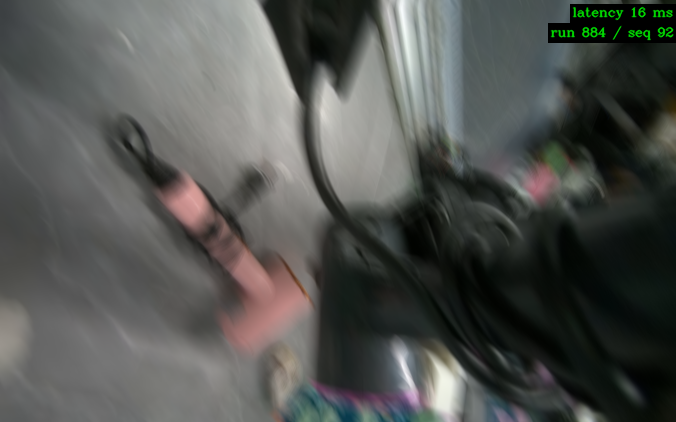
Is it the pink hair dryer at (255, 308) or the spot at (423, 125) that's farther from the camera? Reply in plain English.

In terms of distance to the camera, between the pink hair dryer at (255, 308) and the spot at (423, 125) the larger belongs to the spot at (423, 125).

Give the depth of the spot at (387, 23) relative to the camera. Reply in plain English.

Looking through the camera, the spot at (387, 23) is about 296 millimetres away.

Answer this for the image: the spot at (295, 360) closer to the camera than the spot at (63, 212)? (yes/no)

No.

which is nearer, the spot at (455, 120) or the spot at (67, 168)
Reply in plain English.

When the spot at (455, 120) and the spot at (67, 168) are compared by distance to the camera, the closer is the spot at (67, 168).

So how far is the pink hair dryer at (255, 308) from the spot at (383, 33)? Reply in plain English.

Taking depth into account, the pink hair dryer at (255, 308) and the spot at (383, 33) are 367 millimetres apart.

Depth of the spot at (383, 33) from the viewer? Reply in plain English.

The camera's distance to the spot at (383, 33) comes out to 301 millimetres.

